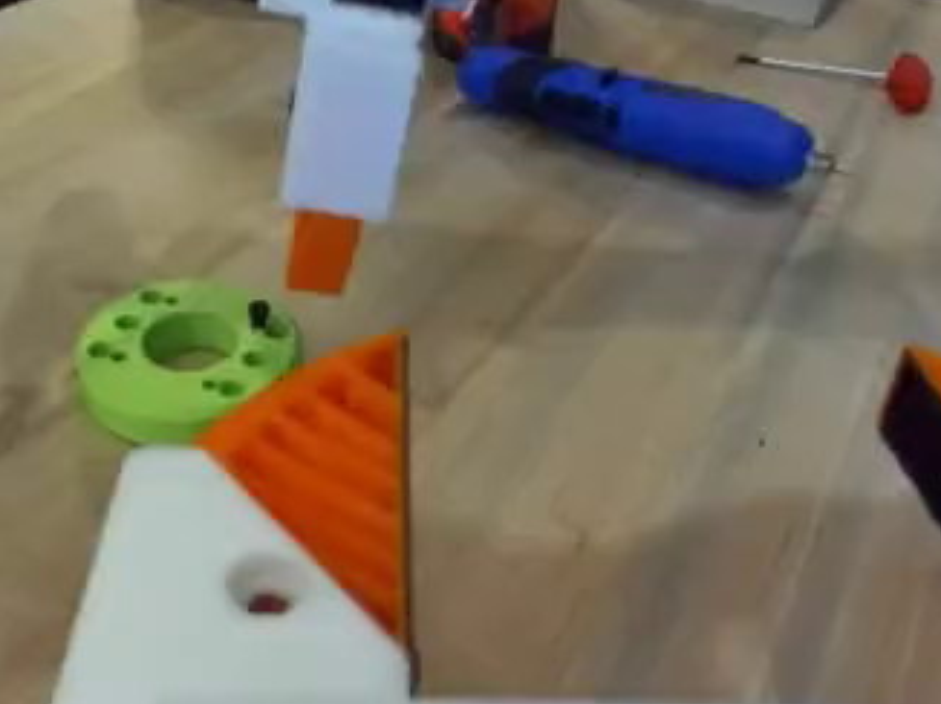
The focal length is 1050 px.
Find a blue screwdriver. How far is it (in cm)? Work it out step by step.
Location: (702, 134)
Endpoints: (635, 156), (653, 83)
Size in pixels = √((653 − 635)² + (156 − 83)²) = 75 px
Physical size ≈ 4.1 cm
Depth = focal length × physical size ÷ size in pixels = 1050 × 4.1 ÷ 75 = 57.4 cm
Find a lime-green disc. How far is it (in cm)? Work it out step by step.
Location: (189, 347)
Endpoints: (91, 415), (253, 298)
Size in pixels = √((253 − 91)² + (415 − 298)²) = 200 px
Physical size ≈ 8.4 cm
Depth = focal length × physical size ÷ size in pixels = 1050 × 8.4 ÷ 200 = 44.1 cm
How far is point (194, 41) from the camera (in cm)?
70.0
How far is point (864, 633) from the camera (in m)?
0.350
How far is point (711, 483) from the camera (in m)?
0.401
